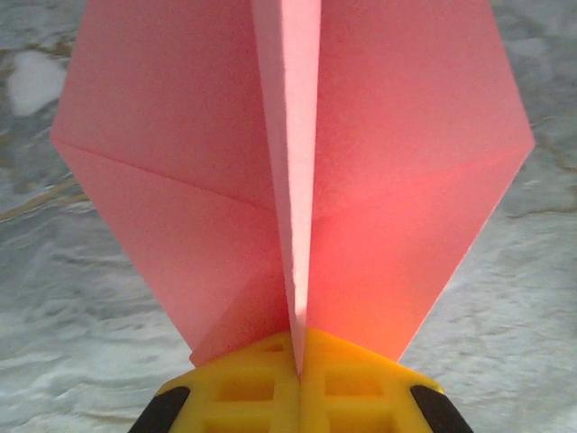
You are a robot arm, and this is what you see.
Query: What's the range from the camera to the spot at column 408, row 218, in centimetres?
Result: 7.4 cm
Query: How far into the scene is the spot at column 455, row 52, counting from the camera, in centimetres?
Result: 6.4 cm
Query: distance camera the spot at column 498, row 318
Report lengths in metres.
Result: 0.138 m
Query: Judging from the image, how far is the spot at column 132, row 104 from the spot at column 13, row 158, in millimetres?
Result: 69 mm
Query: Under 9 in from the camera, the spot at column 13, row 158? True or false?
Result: true
